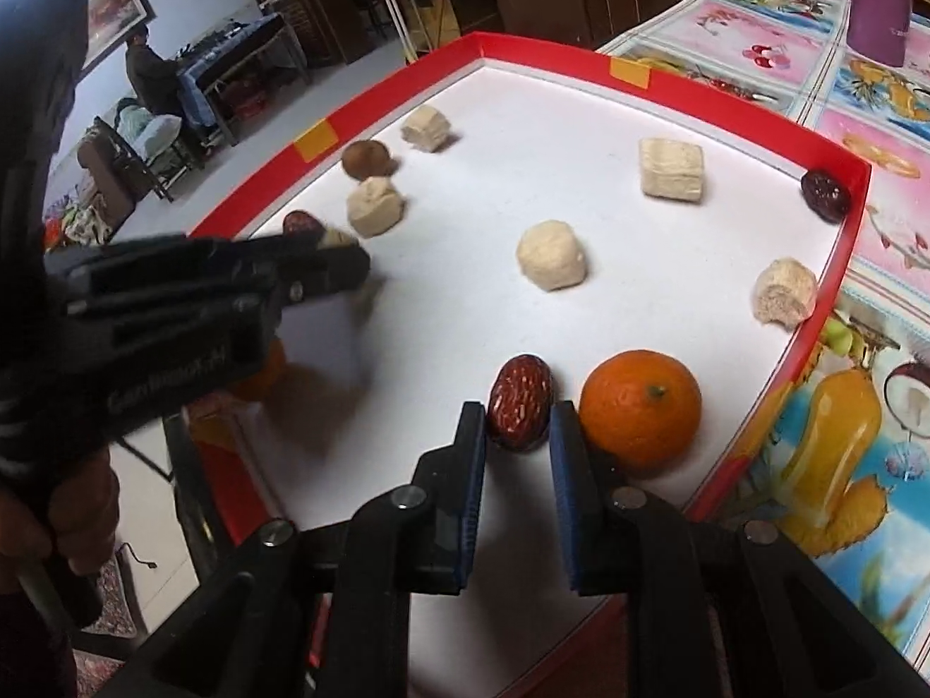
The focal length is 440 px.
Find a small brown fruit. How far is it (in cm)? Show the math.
Position in the image: (521, 398)
Edges: (510, 449), (530, 355)
Size in pixels = √((530 − 510)² + (449 − 355)²) = 96 px
Actual size ≈ 2.8 cm
Depth = focal length × actual size / size in pixels = 440 × 2.8 / 96 = 12.8 cm
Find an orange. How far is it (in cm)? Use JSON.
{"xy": [638, 404], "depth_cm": 10.1}
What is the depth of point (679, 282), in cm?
15.0
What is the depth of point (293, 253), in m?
0.13
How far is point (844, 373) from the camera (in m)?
0.12
